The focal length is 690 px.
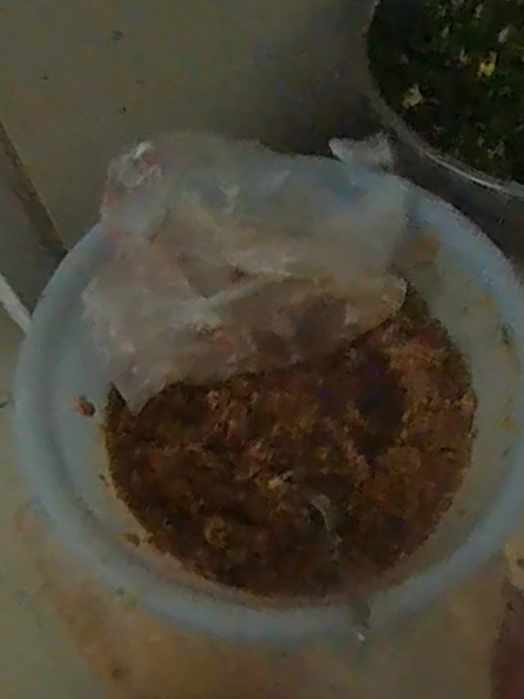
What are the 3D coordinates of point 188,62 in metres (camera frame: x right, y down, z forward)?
(-0.062, -0.242, 0.599)

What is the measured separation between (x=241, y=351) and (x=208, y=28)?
27.9 cm

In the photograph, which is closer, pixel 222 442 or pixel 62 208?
pixel 222 442

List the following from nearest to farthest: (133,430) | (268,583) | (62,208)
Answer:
(268,583), (133,430), (62,208)

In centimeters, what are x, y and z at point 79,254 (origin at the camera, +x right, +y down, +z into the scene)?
(-12.6, -6.5, 48.4)

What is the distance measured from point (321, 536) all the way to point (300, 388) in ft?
0.374

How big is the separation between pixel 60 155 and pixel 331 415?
1.011 feet

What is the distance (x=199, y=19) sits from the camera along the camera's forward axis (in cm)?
58.3

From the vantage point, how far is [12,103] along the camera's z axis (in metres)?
0.533

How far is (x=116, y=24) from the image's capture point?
1.809 feet

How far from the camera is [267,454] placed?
50.4 centimetres

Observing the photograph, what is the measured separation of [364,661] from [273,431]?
17.5cm

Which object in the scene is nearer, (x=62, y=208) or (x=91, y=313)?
(x=91, y=313)

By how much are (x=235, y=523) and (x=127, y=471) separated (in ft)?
0.295

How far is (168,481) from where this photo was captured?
1.605 feet

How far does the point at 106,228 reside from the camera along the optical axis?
1.569ft

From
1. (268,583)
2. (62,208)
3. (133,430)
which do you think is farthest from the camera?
(62,208)

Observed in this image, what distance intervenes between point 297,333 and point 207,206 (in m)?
0.115

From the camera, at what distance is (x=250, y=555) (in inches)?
18.69

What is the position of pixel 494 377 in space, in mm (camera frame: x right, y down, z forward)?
(174, 21, 512)

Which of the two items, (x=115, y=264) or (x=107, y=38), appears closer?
(x=115, y=264)

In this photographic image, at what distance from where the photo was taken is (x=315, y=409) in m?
0.523

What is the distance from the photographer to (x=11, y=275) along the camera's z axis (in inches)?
23.82
